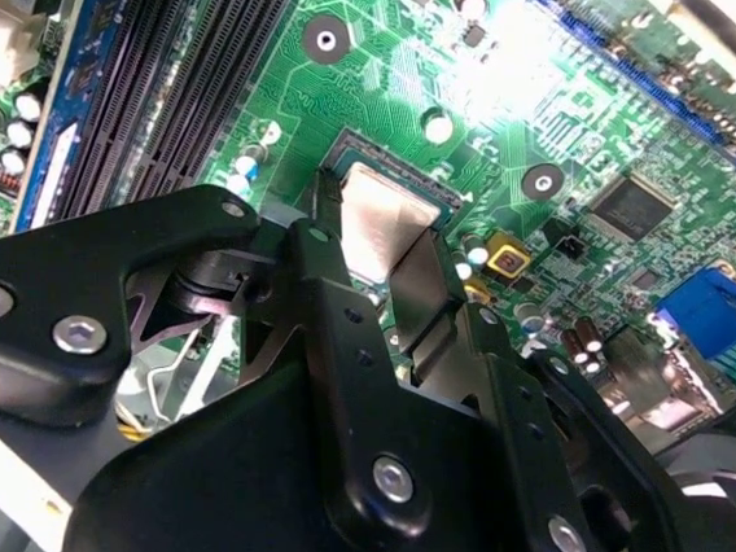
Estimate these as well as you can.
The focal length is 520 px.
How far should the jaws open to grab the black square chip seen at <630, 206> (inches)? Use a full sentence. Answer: The black square chip seen at <630, 206> has a width of 0.6 in.
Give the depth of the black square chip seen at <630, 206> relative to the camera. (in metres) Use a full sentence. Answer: From the viewpoint of this photo, the black square chip seen at <630, 206> is 0.155 m away.
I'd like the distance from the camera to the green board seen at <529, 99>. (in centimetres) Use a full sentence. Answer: The camera sees the green board seen at <529, 99> at a depth of 13.7 cm.
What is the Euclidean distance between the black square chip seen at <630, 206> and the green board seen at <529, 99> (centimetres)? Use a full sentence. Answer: The black square chip seen at <630, 206> and the green board seen at <529, 99> are 4.9 cm apart.
